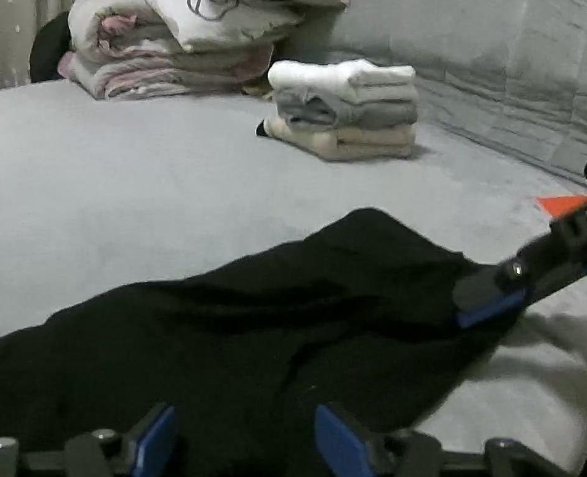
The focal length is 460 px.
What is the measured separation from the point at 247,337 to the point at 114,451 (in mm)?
132

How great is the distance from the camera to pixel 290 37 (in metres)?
1.206

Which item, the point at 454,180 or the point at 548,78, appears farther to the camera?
the point at 548,78

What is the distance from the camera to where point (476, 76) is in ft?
2.769

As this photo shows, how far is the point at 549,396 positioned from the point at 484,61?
0.772 m

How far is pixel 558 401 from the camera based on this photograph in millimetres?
235

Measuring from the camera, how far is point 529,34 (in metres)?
0.754

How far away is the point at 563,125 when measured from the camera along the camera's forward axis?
729 millimetres

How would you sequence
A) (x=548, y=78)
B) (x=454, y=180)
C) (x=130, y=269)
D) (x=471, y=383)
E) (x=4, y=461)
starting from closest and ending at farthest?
(x=4, y=461) → (x=471, y=383) → (x=130, y=269) → (x=454, y=180) → (x=548, y=78)

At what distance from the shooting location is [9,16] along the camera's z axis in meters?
1.910

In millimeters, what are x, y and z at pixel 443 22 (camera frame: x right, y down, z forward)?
(330, -477, 884)

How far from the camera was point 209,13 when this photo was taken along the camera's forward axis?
3.302 feet

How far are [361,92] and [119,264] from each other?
0.459 metres

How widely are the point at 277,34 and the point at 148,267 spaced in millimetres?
1000

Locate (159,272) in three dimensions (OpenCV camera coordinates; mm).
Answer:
(-95, 23, 317)

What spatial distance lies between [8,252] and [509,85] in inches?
33.98

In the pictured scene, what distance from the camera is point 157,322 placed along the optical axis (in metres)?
0.212

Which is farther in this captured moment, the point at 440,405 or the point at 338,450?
the point at 440,405

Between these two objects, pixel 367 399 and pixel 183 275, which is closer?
pixel 367 399

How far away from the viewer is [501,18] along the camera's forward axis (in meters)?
0.796

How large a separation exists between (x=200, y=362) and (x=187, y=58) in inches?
41.43

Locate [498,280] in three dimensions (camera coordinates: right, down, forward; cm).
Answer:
(11.8, 2.1, 24.4)

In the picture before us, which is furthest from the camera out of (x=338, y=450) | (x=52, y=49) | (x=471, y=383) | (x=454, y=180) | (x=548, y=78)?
(x=52, y=49)
